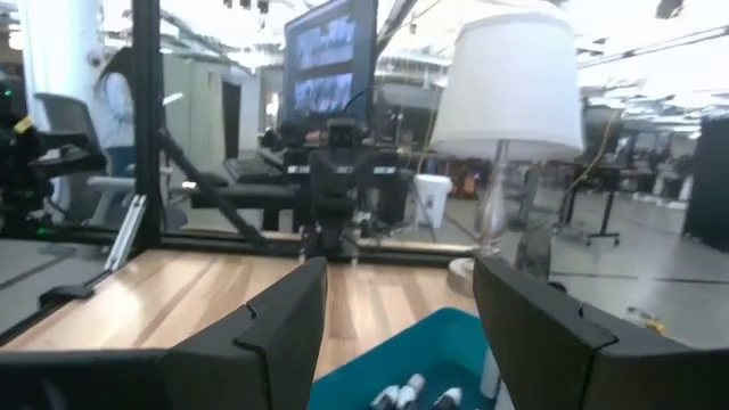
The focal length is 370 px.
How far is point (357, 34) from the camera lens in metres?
1.018

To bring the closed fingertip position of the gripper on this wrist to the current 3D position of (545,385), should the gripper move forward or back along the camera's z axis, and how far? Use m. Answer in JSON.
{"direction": "back", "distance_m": 0.037}

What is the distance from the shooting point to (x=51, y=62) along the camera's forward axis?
2933 mm

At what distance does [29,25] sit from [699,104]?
6977mm

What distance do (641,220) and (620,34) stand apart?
2.512 metres

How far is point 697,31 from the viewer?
4.413m

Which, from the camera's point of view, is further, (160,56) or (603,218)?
(603,218)

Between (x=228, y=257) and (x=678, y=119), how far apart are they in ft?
19.743

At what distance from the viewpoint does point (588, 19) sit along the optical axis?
4.616m

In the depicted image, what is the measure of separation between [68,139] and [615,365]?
3.504 ft

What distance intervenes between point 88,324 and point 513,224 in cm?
514.7

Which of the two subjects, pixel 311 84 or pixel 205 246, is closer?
pixel 205 246

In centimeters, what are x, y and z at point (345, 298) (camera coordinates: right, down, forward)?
(-3.2, 15.1, 61.1)

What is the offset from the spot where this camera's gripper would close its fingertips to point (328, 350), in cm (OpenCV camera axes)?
(-5.6, 16.1, 35.7)

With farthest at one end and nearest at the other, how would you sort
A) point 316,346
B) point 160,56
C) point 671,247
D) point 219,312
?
point 671,247 → point 160,56 → point 219,312 → point 316,346

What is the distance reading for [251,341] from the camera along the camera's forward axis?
6.1cm

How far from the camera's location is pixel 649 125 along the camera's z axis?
4.877 metres

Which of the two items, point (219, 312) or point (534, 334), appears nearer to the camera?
point (534, 334)

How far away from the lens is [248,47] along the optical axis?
14.497 feet

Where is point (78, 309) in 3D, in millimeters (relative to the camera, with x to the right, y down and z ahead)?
(-390, 138, 499)

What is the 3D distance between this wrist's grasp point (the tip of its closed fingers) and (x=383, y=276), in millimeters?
623

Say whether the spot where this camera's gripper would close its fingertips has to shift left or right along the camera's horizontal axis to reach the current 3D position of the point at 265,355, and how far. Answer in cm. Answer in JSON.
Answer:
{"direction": "left", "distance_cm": 2.7}

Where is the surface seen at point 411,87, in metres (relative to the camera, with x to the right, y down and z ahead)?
(0.570, -1.467, 4.515)

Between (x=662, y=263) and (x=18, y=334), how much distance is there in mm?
5049

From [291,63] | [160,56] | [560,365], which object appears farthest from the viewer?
[291,63]

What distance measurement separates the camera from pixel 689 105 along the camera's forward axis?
182.81 inches

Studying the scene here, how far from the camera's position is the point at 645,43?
15.138ft
